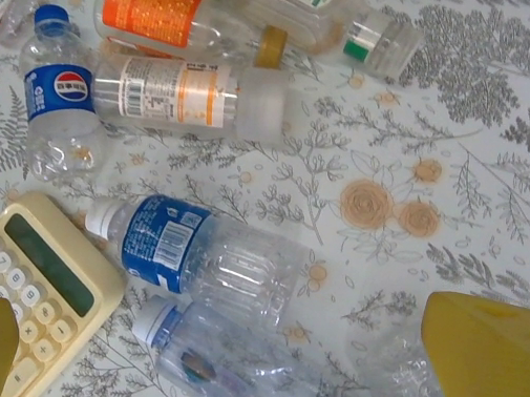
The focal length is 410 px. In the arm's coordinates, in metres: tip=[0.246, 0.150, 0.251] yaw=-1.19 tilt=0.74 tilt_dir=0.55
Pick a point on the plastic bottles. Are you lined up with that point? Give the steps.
Plastic bottles: pixel (182, 97)
Where the gripper would land if lowered vertically: (260, 291)
Error right in the picture ≈ -0.051 m
Error up in the picture ≈ 0.140 m
Picture right, in the arm's axes = (cos(yaw), sin(yaw)) = (cos(-1.19), sin(-1.19)) = (0.372, -0.928)
Picture up, in the arm's axes = (-sin(yaw), cos(yaw)) = (0.928, 0.372)
Move = error right × picture right + error up × picture up = -0.051 × (0.372, -0.928) + 0.140 × (0.928, 0.372) = (0.111, 0.099) m
Target = tip + move = (0.246, 0.150) + (0.111, 0.099) = (0.357, 0.249) m
Length of the move = √(0.111² + 0.099²) = 0.149 m
Lined up (within 0.02 m)? 0.149 ≥ 0.02, so no
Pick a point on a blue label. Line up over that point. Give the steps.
Blue label: pixel (155, 237)
Where the gripper would land if lowered vertically: (260, 291)
Error right in the picture ≈ -0.066 m
Error up in the picture ≈ 0.036 m
Picture right, in the arm's axes = (cos(yaw), sin(yaw)) = (cos(-1.19), sin(-1.19)) = (0.372, -0.928)
Picture up, in the arm's axes = (-sin(yaw), cos(yaw)) = (0.928, 0.372)
Move = error right × picture right + error up × picture up = -0.066 × (0.372, -0.928) + 0.036 × (0.928, 0.372) = (0.009, 0.075) m
Target = tip + move = (0.246, 0.150) + (0.009, 0.075) = (0.255, 0.225) m
Length of the move = √(0.009² + 0.075²) = 0.076 m
Lined up before the move (within 0.02 m)? 0.076 ≥ 0.02, so no
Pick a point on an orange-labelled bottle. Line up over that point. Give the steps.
Orange-labelled bottle: pixel (154, 9)
Where the gripper would land if lowered vertically: (260, 291)
Error right in the picture ≈ -0.072 m
Error up in the picture ≈ 0.214 m
Picture right, in the arm's axes = (cos(yaw), sin(yaw)) = (cos(-1.19), sin(-1.19)) = (0.372, -0.928)
Picture up, in the arm's axes = (-sin(yaw), cos(yaw)) = (0.928, 0.372)
Move = error right × picture right + error up × picture up = -0.072 × (0.372, -0.928) + 0.214 × (0.928, 0.372) = (0.172, 0.146) m
Target = tip + move = (0.246, 0.150) + (0.172, 0.146) = (0.418, 0.296) m
Length of the move = √(0.172² + 0.146²) = 0.226 m
Lined up before the move (within 0.02 m)? 0.226 ≥ 0.02, so no
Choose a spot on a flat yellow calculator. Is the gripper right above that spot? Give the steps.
Flat yellow calculator: pixel (35, 291)
Where the gripper would land if lowered vertically: (260, 291)
Error right in the picture ≈ -0.175 m
Error up in the picture ≈ 0.001 m
Picture right, in the arm's axes = (cos(yaw), sin(yaw)) = (cos(-1.19), sin(-1.19)) = (0.372, -0.928)
Picture up, in the arm's axes = (-sin(yaw), cos(yaw)) = (0.928, 0.372)
Move = error right × picture right + error up × picture up = -0.175 × (0.372, -0.928) + 0.001 × (0.928, 0.372) = (-0.064, 0.163) m
Target = tip + move = (0.246, 0.150) + (-0.064, 0.163) = (0.182, 0.313) m
Length of the move = √((-0.064)² + 0.163²) = 0.175 m
Lined up (within 0.02 m)? 0.175 ≥ 0.02, so no
